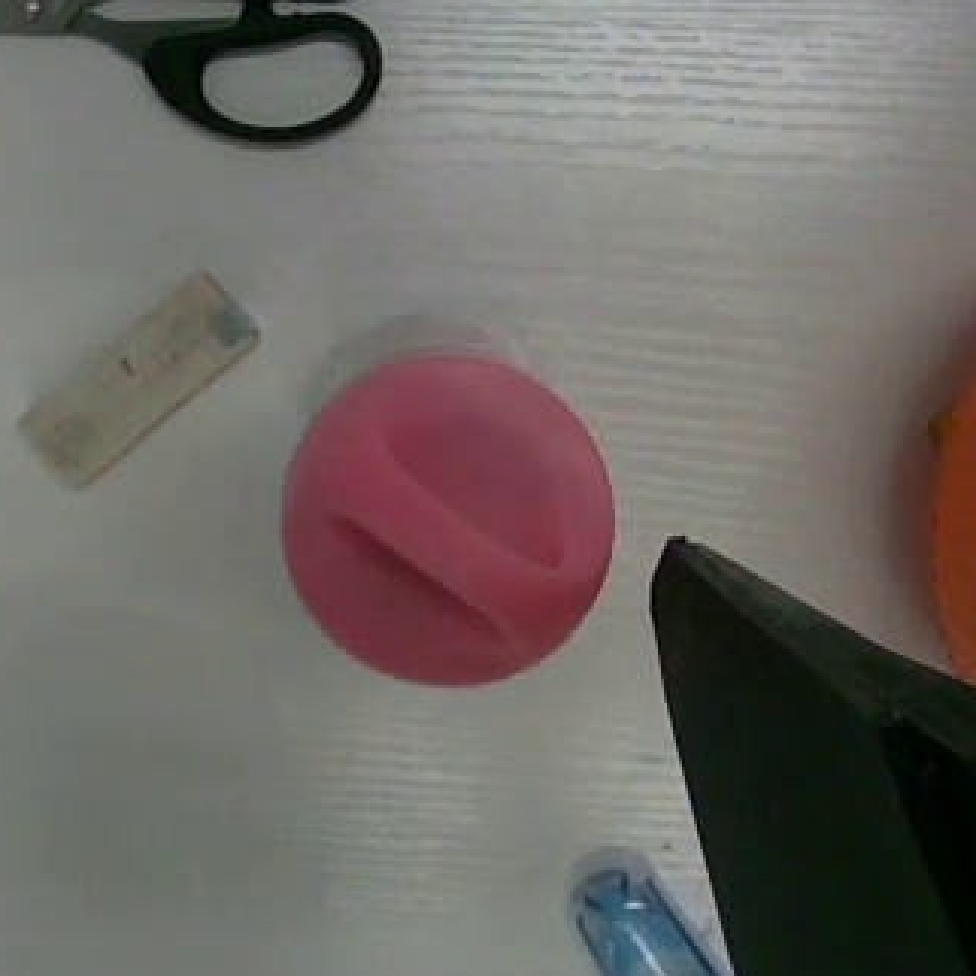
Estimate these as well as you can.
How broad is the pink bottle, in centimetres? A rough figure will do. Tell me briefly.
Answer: To grasp the pink bottle, the gripper must open about 4 centimetres.
